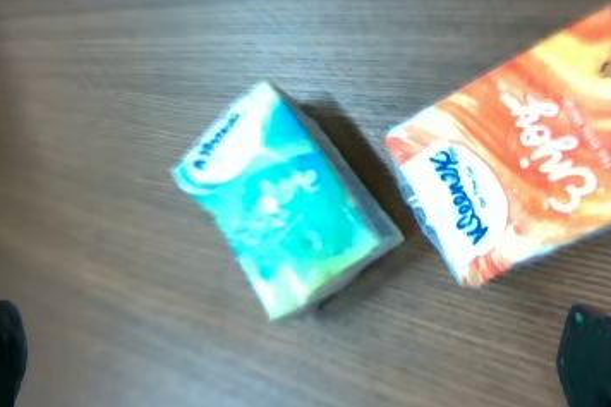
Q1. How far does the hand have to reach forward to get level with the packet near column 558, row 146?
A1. ~62 mm

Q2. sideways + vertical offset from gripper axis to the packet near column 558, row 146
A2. 71 mm to the right, then 4 mm up

